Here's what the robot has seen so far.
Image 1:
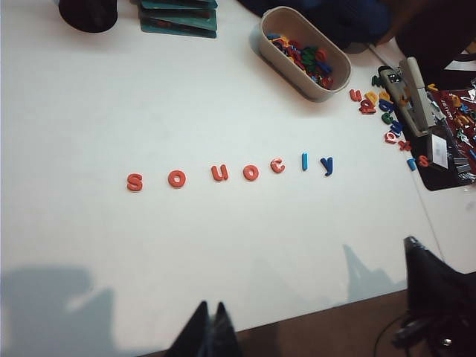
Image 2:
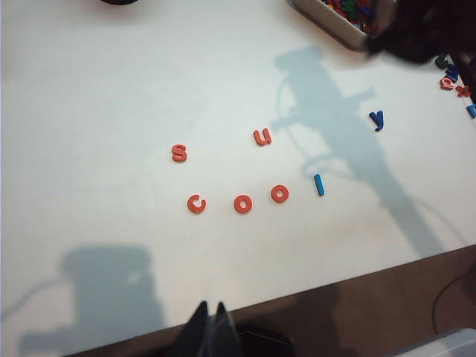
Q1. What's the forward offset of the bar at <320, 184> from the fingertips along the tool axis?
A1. That'd be 36.1 cm.

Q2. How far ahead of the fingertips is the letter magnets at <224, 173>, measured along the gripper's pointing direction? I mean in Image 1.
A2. Looks like 38.5 cm.

